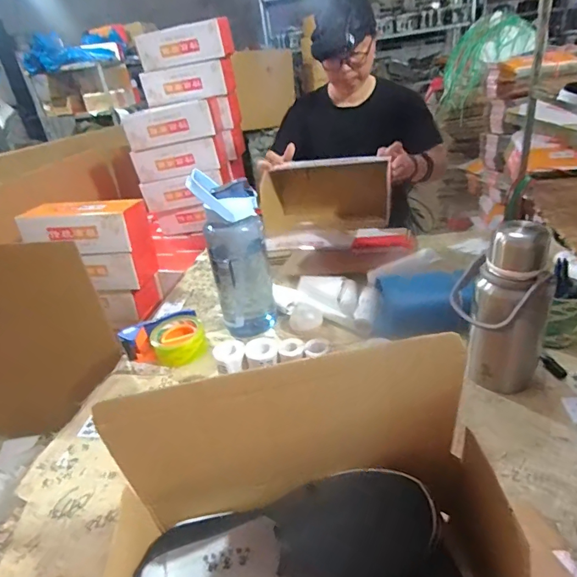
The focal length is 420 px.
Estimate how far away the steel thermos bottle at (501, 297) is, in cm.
57.4
